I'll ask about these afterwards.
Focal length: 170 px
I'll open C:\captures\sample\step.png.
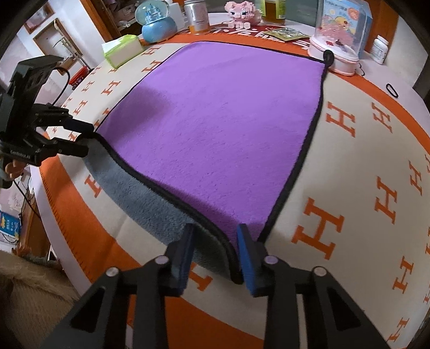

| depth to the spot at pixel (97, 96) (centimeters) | 29 |
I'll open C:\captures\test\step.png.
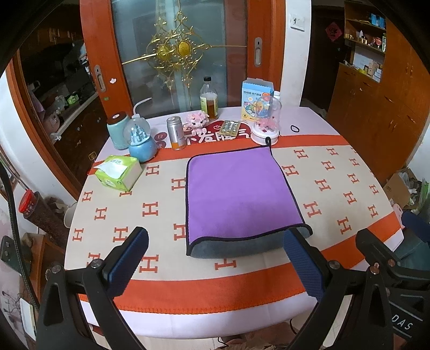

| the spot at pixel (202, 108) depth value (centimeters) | 66 |
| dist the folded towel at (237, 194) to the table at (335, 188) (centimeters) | 34 |
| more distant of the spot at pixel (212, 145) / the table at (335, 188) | spot at pixel (212, 145) |
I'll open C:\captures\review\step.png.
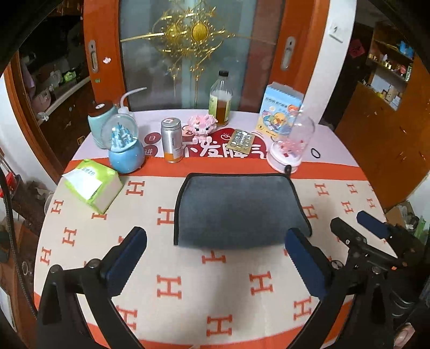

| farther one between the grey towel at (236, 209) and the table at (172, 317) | grey towel |
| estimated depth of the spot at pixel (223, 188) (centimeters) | 39 |
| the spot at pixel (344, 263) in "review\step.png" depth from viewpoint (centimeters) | 28 |
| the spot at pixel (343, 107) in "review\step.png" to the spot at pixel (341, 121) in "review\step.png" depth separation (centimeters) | 26 |
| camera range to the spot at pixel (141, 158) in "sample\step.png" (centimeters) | 18 |
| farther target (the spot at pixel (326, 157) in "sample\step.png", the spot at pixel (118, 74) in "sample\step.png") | spot at pixel (118, 74) in "sample\step.png" |
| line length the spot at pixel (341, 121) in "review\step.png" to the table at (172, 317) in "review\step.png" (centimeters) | 256 |
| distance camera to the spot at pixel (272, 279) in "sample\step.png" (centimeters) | 6 |
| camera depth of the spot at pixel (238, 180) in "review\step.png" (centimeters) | 40 |
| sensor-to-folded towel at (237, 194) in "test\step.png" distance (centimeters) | 44 |
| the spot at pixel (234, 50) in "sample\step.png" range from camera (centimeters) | 24 |
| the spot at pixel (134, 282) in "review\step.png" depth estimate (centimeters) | 24 |
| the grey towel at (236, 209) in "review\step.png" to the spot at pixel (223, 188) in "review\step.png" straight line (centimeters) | 6 |
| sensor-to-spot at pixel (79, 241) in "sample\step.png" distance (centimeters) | 16 |
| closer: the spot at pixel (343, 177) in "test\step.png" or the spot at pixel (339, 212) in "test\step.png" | spot at pixel (339, 212) in "test\step.png" |
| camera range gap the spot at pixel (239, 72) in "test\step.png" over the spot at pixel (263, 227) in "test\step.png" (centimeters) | 33 |
